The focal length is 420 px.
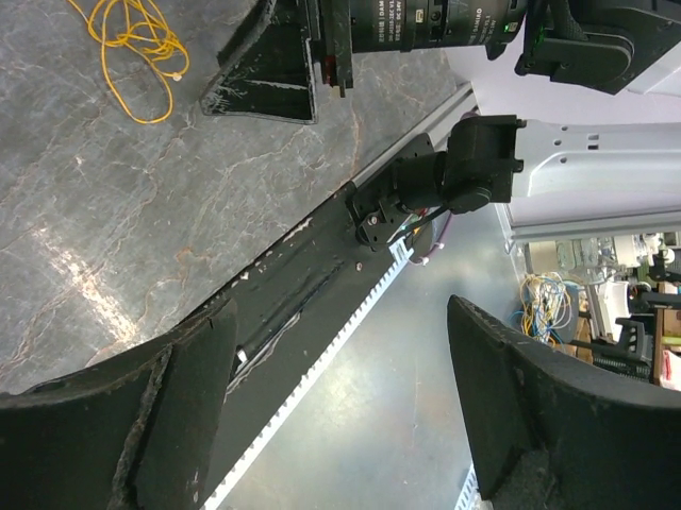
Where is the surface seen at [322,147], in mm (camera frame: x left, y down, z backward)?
(24, -110, -421)

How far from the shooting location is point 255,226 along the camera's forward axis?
1.162ft

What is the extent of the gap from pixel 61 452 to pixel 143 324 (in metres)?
0.243

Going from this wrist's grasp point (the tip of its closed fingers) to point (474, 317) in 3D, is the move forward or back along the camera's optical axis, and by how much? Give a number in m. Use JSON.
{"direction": "back", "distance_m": 0.027}

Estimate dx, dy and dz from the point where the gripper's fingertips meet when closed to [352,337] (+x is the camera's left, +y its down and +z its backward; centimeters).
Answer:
(-0.8, 6.5, -28.6)

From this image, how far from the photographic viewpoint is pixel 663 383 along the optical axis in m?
2.600

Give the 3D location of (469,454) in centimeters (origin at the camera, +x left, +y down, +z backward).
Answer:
(-18.2, 29.5, -61.5)

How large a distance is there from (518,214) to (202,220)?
63.7 centimetres

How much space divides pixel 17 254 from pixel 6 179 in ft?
0.138

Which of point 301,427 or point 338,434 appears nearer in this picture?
point 301,427

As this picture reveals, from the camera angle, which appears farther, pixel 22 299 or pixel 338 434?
pixel 338 434

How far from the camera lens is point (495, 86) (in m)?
0.683

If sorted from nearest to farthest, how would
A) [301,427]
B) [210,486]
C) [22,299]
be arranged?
[22,299] < [210,486] < [301,427]

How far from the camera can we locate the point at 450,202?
433 millimetres

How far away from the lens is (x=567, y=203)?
719 millimetres

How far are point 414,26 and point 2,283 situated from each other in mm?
273

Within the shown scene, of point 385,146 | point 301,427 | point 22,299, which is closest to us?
point 22,299

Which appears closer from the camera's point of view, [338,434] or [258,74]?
[258,74]

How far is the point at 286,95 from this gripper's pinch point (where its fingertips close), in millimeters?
166

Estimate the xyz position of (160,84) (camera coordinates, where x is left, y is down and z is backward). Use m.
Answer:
(0.134, -0.123, -0.297)

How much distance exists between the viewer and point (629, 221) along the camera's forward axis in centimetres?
67.0

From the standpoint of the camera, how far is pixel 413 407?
51.2cm

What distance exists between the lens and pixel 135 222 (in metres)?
0.280

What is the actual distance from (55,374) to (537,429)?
26.4 cm

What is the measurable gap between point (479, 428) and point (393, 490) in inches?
16.58

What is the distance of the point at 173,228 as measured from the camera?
11.79 inches

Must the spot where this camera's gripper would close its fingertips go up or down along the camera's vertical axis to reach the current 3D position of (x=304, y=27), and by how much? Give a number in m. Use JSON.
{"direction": "up", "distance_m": 0.141}
